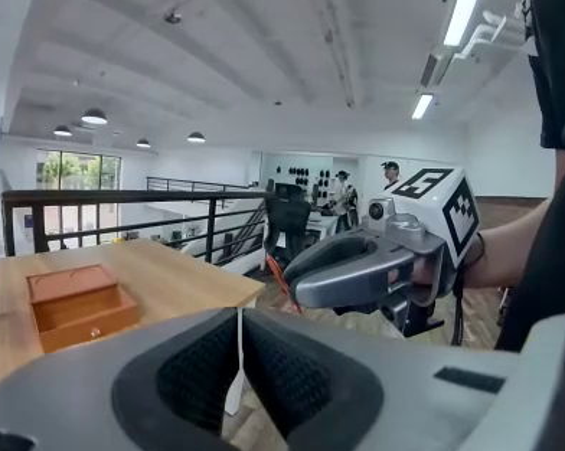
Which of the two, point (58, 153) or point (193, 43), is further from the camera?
point (58, 153)

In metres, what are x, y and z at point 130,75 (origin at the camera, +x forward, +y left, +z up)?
(3.409, 3.273, 3.343)

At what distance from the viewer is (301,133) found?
18.557 feet

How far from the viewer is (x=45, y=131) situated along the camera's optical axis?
138.37 inches

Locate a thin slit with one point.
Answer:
(238, 368)

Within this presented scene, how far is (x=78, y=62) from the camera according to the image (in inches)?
96.75

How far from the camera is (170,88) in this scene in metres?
4.260

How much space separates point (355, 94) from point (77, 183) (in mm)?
8166

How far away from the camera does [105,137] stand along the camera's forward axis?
195.69 inches

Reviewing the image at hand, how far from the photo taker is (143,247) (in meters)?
1.015

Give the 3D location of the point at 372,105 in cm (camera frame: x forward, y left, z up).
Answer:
(497.4, -237.1, 293.7)

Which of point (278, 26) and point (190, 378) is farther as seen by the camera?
point (278, 26)

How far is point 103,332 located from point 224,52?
4.551 m

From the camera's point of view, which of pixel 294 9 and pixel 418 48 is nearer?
pixel 294 9

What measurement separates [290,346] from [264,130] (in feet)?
20.865

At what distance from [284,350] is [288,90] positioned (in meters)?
5.724

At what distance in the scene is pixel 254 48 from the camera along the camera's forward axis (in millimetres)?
3142

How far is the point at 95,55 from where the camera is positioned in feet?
7.936
